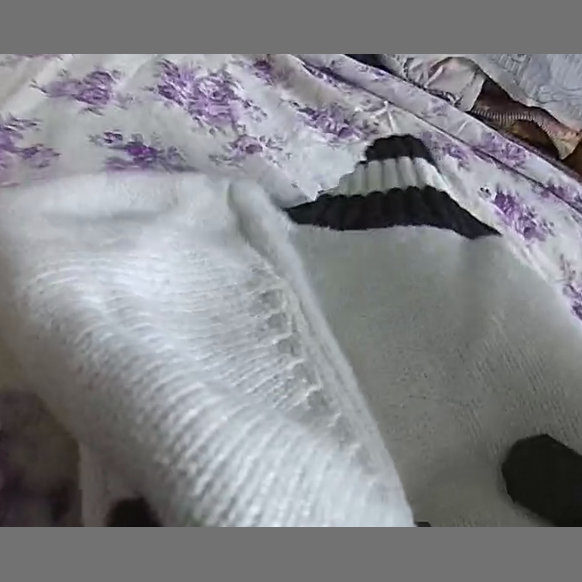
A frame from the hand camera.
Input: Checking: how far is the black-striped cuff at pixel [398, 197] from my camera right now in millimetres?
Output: 222 millimeters
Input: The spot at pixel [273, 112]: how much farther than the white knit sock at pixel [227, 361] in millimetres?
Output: 243 millimeters
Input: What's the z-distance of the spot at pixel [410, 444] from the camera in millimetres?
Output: 136 millimeters
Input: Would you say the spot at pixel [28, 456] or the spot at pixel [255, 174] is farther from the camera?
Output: the spot at pixel [255, 174]
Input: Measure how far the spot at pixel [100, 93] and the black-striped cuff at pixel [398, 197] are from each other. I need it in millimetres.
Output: 180 millimeters
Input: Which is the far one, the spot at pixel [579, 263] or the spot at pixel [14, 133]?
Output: the spot at pixel [579, 263]
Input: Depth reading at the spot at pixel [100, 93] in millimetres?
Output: 279 millimeters
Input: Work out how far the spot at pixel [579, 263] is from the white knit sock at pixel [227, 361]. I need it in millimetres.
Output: 370 millimeters
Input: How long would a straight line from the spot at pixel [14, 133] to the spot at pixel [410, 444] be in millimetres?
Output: 226 millimeters
